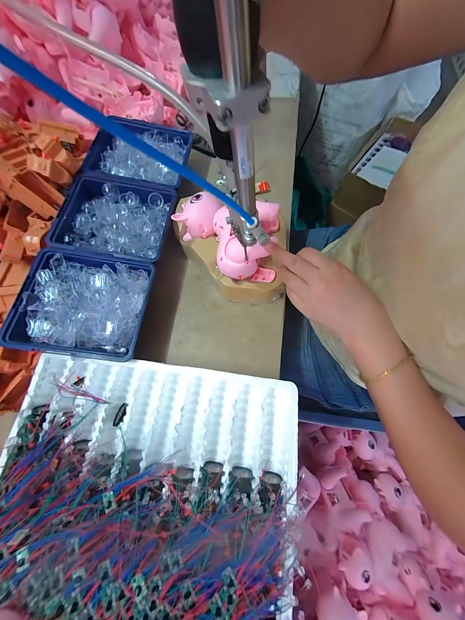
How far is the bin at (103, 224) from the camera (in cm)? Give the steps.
Edges: (60, 209), (168, 226)
Physical size ≈ 18.1 cm
Size in pixels = sqrt((168 - 60)^2 + (226 - 209)^2) = 109 px
Focal length ≈ 210 px
Depth = focal length * physical size / size in pixels = 210 * 18.1 / 109 = 34.9 cm
